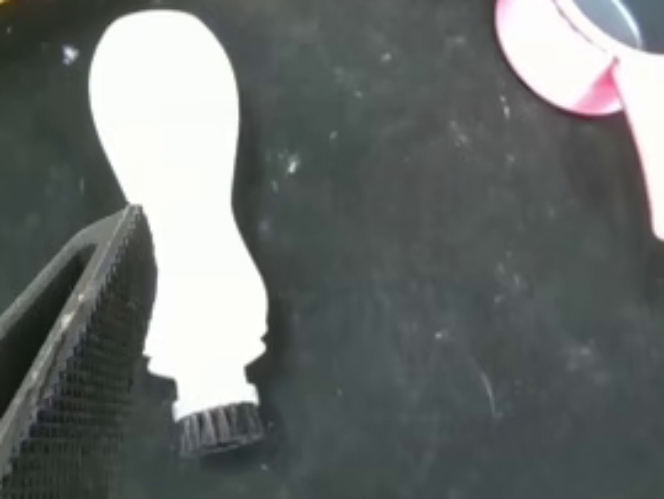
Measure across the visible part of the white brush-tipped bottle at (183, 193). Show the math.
Actual span ≈ 14.6 cm
Opposite edges: (147, 14), (234, 445)
Span in the image = √((234 − 147)² + (445 − 14)²) = 440 px
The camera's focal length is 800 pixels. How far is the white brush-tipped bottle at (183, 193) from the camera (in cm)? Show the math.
Distance = focal length × actual span ÷ span in the image = 800 × 14.6 ÷ 440 = 26.5 cm
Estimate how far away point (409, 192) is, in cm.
31.5
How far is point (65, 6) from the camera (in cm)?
29.8
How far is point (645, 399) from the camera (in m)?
0.317
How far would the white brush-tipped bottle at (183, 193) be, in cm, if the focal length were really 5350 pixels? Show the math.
Distance = focal length × actual span ÷ span in the image = 5350 × 14.6 ÷ 440 = 177.5 cm
